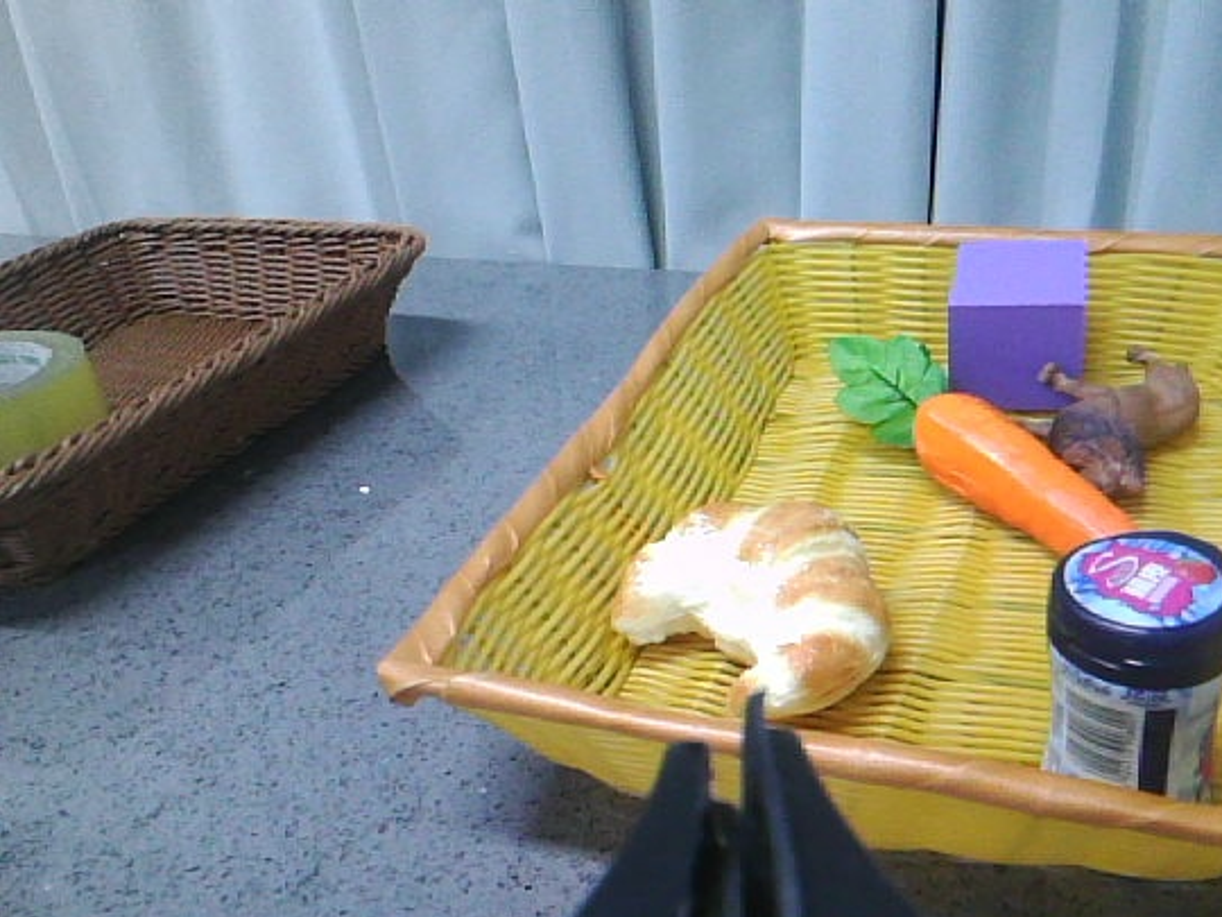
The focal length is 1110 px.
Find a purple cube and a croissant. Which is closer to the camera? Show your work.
Purple cube: pixel (1021, 288), depth ≈ 51.1 cm
Croissant: pixel (763, 578), depth ≈ 37.2 cm
Comparison: 37.2 < 51.1
Closer to the camera: croissant
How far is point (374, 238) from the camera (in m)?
0.67
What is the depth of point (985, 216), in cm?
72.2
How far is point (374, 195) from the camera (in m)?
0.84
